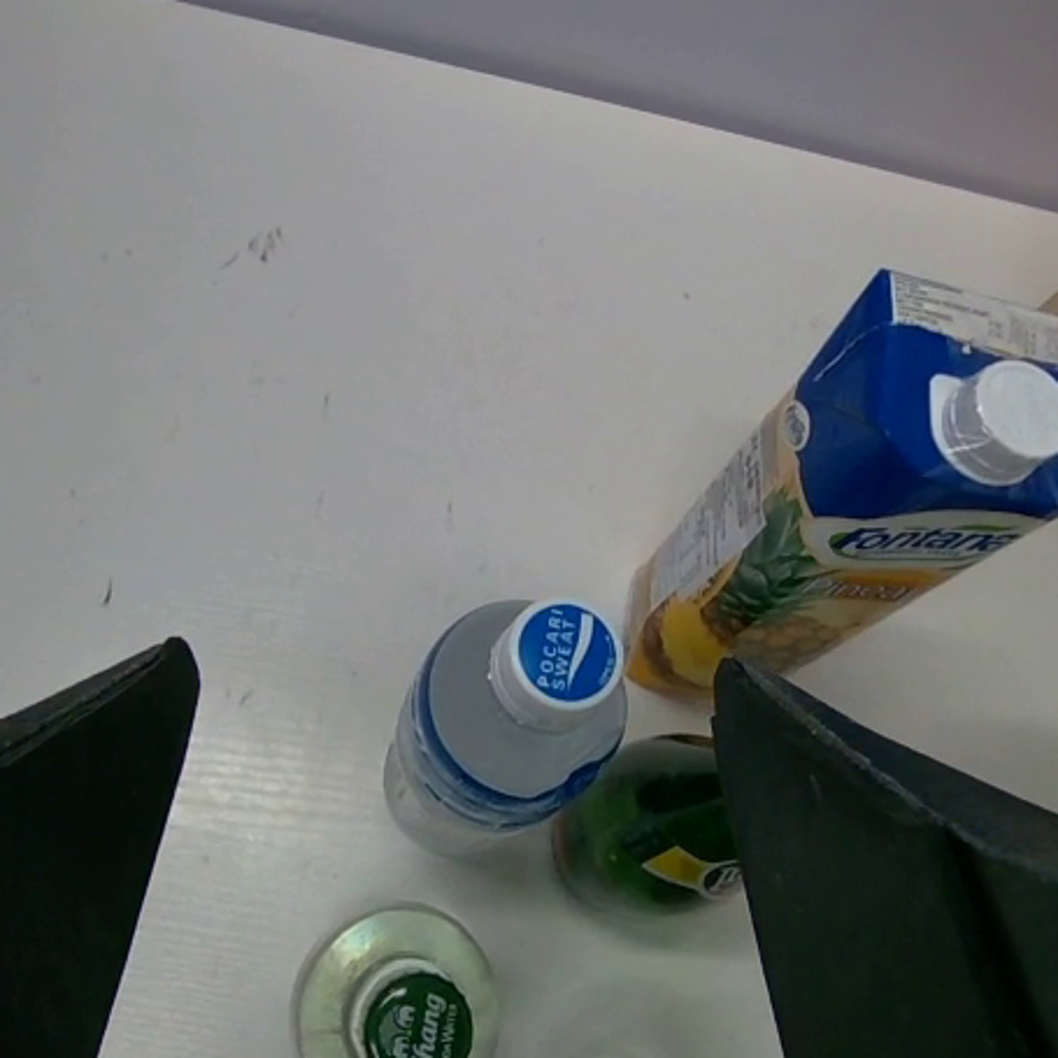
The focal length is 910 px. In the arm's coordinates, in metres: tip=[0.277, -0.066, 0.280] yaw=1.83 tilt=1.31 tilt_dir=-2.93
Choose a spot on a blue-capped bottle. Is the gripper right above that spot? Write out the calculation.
Blue-capped bottle: at (503, 721)
Where the gripper would land: (348, 858)
Offset right in the picture ≈ 0.028 m
Offset up in the picture ≈ 0.016 m
Picture right, in the arm's axes = (cos(yaw), sin(yaw)) = (cos(1.83), sin(1.83)) = (-0.256, 0.967)
Picture up, in the arm's axes = (-sin(yaw), cos(yaw)) = (-0.967, -0.256)
Move = offset right × picture right + offset up × picture up = 0.028 × (-0.256, 0.967) + 0.016 × (-0.967, -0.256) = (-0.023, 0.023) m
Goal = tip + move = (0.277, -0.066) + (-0.023, 0.023) = (0.254, -0.043) m
Length of the move = √((-0.023)² + 0.023²) = 0.033 m
Lined up (within 0.02 m)? 0.033 ≥ 0.02, so no
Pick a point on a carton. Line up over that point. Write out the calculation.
Carton: at (887, 501)
Where the gripper would land: (348, 858)
Offset right in the picture ≈ 0.133 m
Offset up in the picture ≈ 0.080 m
Picture right, in the arm's axes = (cos(yaw), sin(yaw)) = (cos(1.83), sin(1.83)) = (-0.256, 0.967)
Picture up, in the arm's axes = (-sin(yaw), cos(yaw)) = (-0.967, -0.256)
Move = offset right × picture right + offset up × picture up = 0.133 × (-0.256, 0.967) + 0.080 × (-0.967, -0.256) = (-0.111, 0.108) m
Goal = tip + move = (0.277, -0.066) + (-0.111, 0.108) = (0.166, 0.042) m
Length of the move = √((-0.111)² + 0.108²) = 0.155 m
Lined up before moving (within 0.02 m)? 0.155 ≥ 0.02, so no
